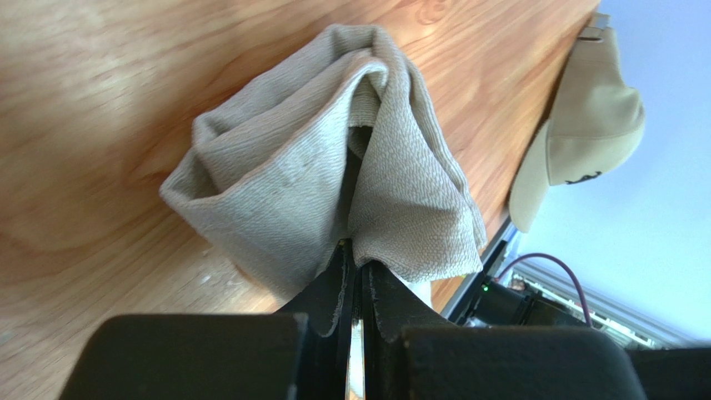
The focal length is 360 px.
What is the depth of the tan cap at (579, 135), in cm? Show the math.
True span: about 11.2 cm
Edges: (546, 120), (628, 157)
Apparent span = sqrt((628 - 546)^2 + (157 - 120)^2) = 90 px
Depth = focal length * true span / apparent span = 360 * 11.2 / 90 = 44.8 cm
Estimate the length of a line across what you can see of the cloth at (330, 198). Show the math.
True span: about 8.1 cm
Edges: (237, 263), (438, 124)
Apparent span = sqrt((438 - 237)^2 + (263 - 124)^2) = 244 px
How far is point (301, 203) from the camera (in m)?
0.107
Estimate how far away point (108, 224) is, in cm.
8.7
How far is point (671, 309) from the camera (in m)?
0.679
